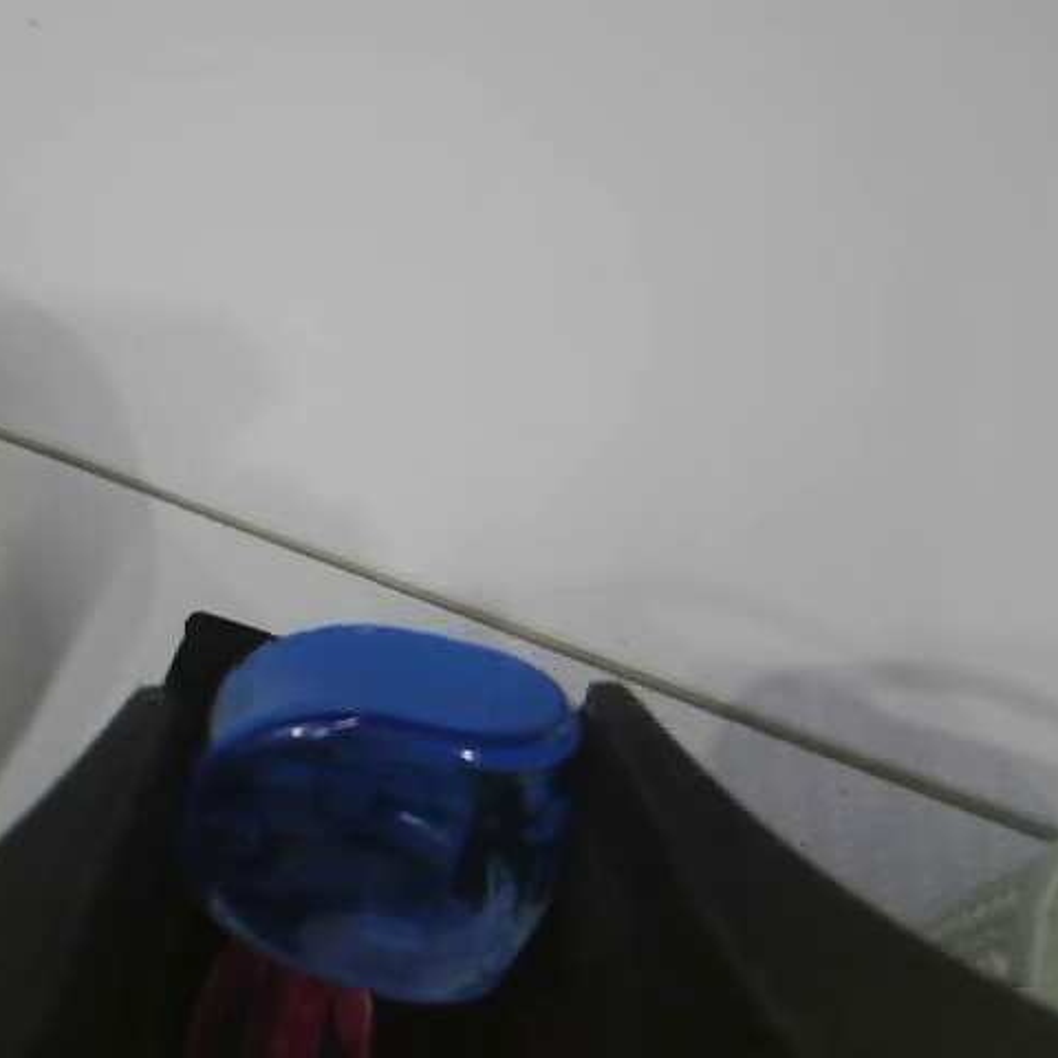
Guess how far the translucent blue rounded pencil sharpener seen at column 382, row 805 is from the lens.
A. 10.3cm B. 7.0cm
A
